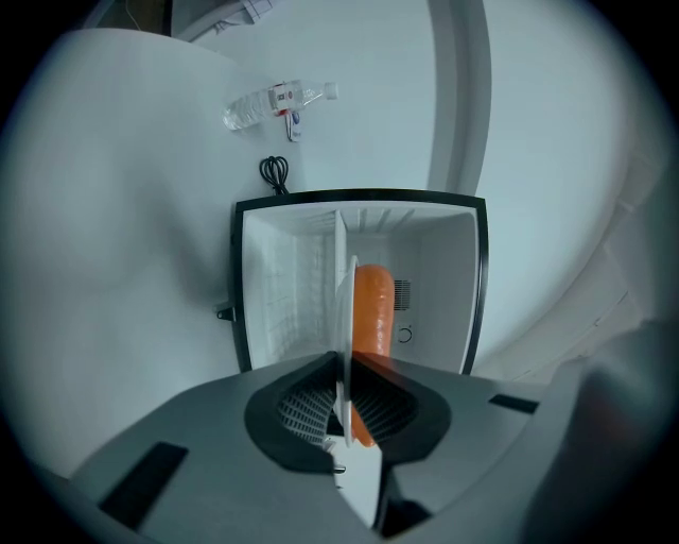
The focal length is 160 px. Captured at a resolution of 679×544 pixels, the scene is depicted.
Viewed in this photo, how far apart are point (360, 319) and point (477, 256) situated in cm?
24.4

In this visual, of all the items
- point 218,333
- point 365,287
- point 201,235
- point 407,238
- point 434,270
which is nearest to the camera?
point 365,287

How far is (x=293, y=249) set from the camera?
1.500 ft

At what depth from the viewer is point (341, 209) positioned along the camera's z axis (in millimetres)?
257

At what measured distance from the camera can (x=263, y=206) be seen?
0.858 feet

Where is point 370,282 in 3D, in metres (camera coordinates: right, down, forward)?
(0.025, 0.008, 0.133)

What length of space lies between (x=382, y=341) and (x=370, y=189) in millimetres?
222

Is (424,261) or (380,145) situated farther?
(380,145)

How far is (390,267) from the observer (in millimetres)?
445

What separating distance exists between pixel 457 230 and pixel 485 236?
0.05 m

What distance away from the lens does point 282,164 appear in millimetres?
402

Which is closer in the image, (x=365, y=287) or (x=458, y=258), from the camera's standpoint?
(x=365, y=287)

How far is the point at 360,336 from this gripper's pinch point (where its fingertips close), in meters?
0.02

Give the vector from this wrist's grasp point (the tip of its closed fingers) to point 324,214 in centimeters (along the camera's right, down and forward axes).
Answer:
(-3.7, -15.8, 16.3)

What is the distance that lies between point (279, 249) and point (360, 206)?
0.777ft

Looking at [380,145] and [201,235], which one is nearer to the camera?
[201,235]

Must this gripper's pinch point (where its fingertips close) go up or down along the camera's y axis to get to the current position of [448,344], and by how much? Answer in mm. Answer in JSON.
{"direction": "down", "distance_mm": 98}

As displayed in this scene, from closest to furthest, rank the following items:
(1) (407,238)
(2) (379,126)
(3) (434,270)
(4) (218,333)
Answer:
1. (4) (218,333)
2. (3) (434,270)
3. (1) (407,238)
4. (2) (379,126)

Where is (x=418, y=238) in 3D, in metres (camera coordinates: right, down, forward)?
(0.222, -0.098, 0.426)

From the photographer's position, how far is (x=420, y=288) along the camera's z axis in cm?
43.0

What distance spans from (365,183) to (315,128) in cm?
32.4

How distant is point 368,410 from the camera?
0.08 meters

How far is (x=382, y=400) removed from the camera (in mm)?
69

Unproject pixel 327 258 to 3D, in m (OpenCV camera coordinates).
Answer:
(-0.039, -0.041, 0.467)

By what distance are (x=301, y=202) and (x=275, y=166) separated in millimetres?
267

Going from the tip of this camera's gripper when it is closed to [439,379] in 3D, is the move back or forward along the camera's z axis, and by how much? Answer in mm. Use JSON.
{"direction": "back", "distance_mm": 52}

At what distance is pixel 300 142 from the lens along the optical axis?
57.3cm
